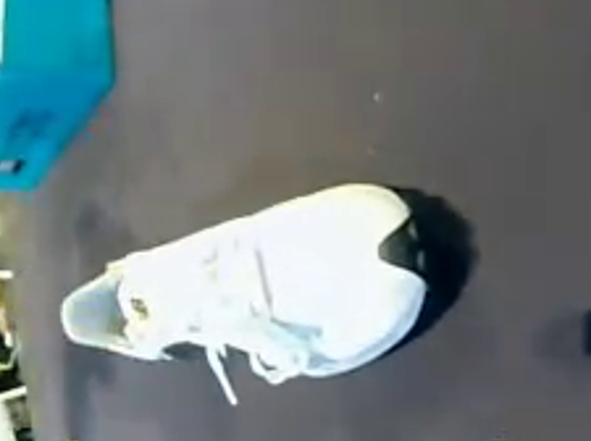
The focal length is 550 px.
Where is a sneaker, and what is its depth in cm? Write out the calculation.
Pixel: (269, 290)
Opposite edges: (238, 220), (292, 379)
Span in pixels = √((292 - 238)² + (379 - 220)²) = 168 px
Physical span ≈ 9.5 cm
Depth = focal length × physical span / span in pixels = 550 × 9.5 / 168 = 31.1 cm
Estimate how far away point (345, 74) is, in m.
0.340
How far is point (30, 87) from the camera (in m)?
0.559
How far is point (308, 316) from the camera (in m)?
0.284
